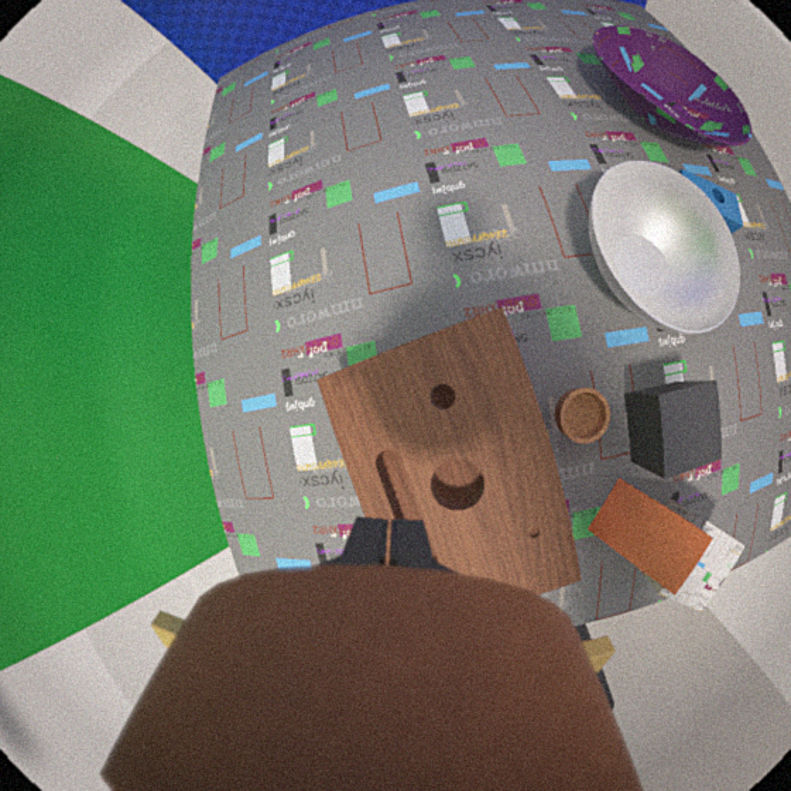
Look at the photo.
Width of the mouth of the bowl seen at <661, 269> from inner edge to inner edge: 13.1 centimetres
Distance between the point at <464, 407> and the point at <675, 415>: 14.5 centimetres
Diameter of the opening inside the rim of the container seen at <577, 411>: 3.3 centimetres
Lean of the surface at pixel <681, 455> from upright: 90 deg
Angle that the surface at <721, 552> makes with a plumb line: 90 deg
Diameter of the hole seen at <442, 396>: 1.6 centimetres
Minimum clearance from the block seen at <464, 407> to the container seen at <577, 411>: 1.7 centimetres
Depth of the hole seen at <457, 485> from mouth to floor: 2.5 centimetres
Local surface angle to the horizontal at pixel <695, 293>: 47 deg
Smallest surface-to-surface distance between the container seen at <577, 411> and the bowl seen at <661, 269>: 6.1 centimetres
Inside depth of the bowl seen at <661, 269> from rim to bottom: 5.7 centimetres
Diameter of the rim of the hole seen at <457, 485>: 3.5 centimetres
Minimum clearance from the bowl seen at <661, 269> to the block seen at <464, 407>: 7.7 centimetres
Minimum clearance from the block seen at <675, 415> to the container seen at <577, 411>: 2.3 centimetres
